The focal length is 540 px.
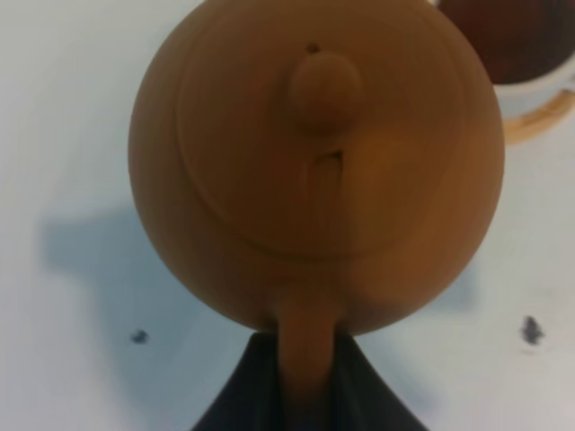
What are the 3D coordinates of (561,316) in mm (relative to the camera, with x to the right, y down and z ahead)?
(103, 39, 207)

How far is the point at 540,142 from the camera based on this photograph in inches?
8.29

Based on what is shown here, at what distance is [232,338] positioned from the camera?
0.805 ft

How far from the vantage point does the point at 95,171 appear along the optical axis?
0.265 m

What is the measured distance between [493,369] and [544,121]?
9.7cm

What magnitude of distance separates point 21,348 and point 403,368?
18.6 centimetres

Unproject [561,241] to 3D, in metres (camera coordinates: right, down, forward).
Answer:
(0.103, 0.010, 0.208)

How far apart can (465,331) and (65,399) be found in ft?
0.625

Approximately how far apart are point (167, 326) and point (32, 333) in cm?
7.3

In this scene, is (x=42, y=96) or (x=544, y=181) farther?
(x=42, y=96)

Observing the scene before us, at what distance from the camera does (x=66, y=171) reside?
0.270 metres

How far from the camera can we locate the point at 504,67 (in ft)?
0.630

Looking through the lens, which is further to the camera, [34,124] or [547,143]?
[34,124]

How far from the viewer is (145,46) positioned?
26.0cm

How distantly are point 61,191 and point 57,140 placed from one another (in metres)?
0.026

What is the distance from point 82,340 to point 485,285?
186 millimetres

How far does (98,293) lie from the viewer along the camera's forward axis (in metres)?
0.263

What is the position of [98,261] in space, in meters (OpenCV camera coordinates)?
(-0.090, 0.023, 0.263)

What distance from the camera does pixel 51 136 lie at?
273 millimetres

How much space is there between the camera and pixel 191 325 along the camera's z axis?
0.821ft
